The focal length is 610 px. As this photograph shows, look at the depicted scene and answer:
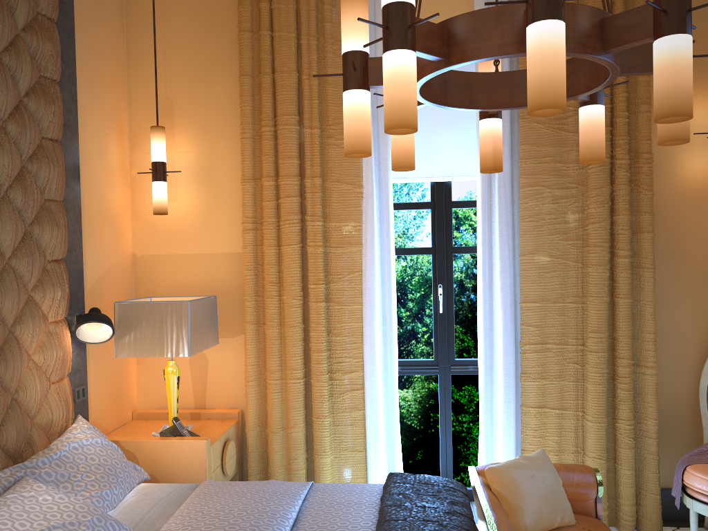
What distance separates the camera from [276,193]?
12.1 feet

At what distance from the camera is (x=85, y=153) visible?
3417 mm

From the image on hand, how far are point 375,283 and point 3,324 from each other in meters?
1.96

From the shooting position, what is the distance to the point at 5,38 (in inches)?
103

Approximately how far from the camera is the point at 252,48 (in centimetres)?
369

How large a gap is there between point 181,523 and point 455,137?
2.80m

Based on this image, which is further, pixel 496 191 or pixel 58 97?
pixel 496 191

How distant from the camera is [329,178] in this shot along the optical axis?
145 inches

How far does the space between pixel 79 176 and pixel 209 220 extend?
0.88 m

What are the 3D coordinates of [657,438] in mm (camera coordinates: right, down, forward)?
(1745, 920, 3520)

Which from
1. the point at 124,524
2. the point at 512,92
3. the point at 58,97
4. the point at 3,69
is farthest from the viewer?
the point at 58,97

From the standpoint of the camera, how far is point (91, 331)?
3155mm

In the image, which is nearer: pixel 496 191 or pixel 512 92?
pixel 512 92

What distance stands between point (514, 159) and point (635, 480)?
6.56ft

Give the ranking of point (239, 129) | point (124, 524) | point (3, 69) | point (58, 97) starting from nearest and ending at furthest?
point (124, 524)
point (3, 69)
point (58, 97)
point (239, 129)

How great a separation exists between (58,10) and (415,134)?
2141 mm

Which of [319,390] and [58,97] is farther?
[319,390]

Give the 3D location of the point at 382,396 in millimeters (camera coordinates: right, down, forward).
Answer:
(171, 721, 3739)

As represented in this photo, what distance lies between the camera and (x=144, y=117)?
3.94 metres

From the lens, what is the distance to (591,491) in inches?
113

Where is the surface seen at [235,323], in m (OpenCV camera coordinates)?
(-0.76, 0.29, 3.93)

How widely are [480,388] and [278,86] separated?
7.18 ft

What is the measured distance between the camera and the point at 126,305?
328cm
